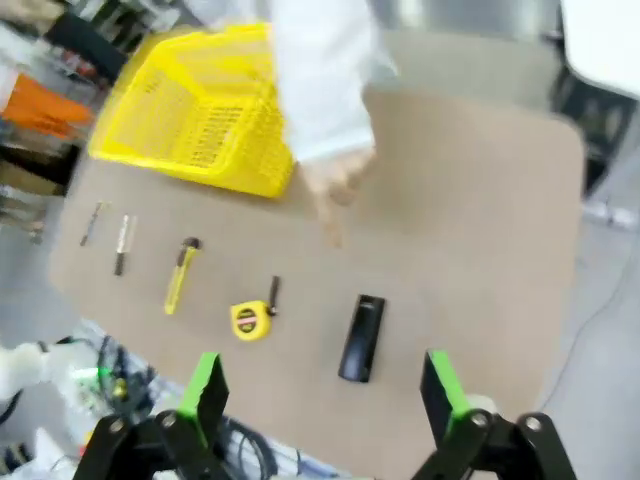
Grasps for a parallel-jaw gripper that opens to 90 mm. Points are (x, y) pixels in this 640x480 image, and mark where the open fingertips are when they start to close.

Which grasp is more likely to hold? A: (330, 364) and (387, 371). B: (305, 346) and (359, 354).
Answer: A

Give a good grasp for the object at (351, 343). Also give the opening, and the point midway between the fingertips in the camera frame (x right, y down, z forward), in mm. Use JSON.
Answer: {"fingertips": [[345, 328], [387, 345]], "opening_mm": 64, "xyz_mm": [62, 118, 477]}

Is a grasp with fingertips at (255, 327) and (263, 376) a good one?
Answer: No

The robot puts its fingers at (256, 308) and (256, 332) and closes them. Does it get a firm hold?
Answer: No

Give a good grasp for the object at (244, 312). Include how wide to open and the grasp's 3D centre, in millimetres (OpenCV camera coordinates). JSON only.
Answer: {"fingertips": [[254, 297], [259, 345]], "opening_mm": 77, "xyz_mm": [-99, 112, 554]}

